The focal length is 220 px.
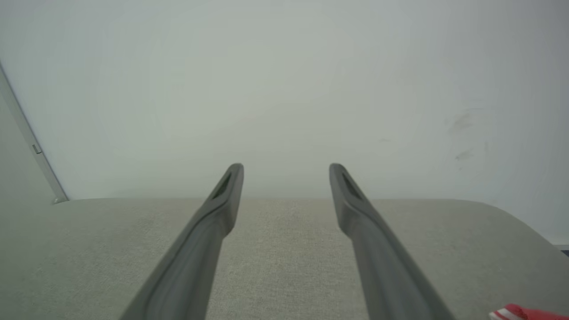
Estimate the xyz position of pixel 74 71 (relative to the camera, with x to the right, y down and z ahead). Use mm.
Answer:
(-648, -267, 647)

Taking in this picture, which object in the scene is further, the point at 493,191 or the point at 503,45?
the point at 493,191

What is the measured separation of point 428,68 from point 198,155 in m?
0.67

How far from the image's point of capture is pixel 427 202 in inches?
17.10

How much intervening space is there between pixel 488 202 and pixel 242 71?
2.524 ft

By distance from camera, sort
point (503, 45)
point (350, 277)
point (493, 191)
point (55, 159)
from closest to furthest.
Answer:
point (350, 277) < point (503, 45) < point (493, 191) < point (55, 159)

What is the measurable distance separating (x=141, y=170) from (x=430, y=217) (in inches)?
33.07

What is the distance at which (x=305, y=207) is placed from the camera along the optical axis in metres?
0.45

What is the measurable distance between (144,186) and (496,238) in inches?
37.01

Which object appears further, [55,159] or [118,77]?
[55,159]

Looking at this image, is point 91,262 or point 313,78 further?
point 313,78

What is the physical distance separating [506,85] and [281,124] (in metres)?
0.55

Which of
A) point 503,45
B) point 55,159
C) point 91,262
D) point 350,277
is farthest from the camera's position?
point 55,159

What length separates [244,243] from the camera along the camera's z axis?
35.1 cm

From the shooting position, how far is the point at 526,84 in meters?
0.47

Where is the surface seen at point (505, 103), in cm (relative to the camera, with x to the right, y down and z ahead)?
(53.1, -13.0, 49.7)

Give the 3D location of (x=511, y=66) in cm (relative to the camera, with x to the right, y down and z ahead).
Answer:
(52.0, -20.9, 46.8)

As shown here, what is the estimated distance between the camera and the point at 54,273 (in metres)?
0.32

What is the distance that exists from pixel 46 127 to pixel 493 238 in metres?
1.28

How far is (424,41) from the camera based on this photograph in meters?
0.48

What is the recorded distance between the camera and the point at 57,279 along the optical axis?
0.31m

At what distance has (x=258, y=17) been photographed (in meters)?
0.52

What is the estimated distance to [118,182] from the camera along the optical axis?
786 millimetres
